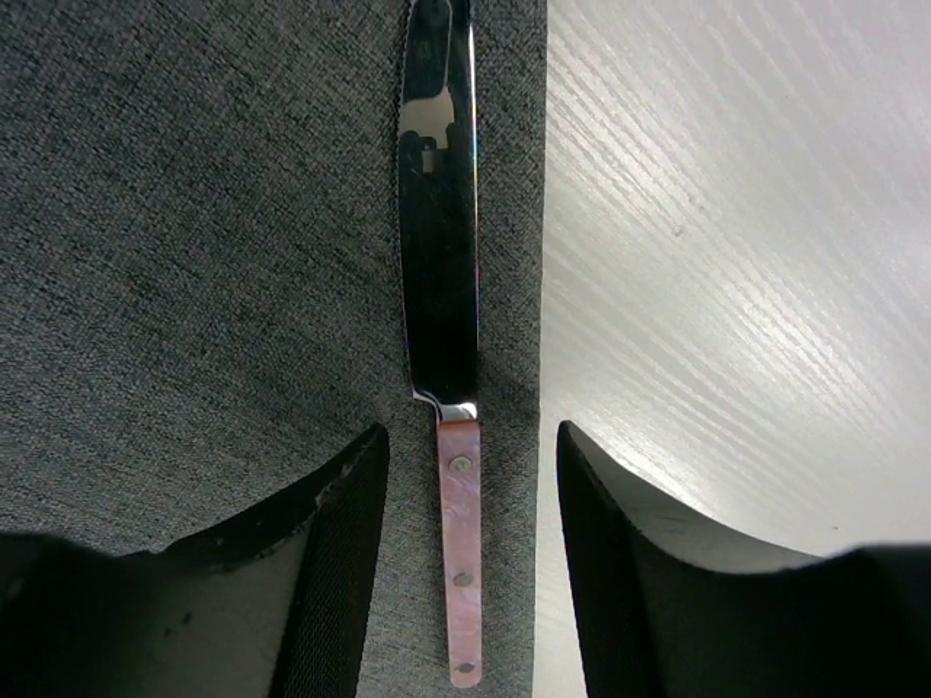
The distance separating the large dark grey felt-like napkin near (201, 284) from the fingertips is 71 mm.
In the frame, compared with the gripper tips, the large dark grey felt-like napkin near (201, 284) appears higher.
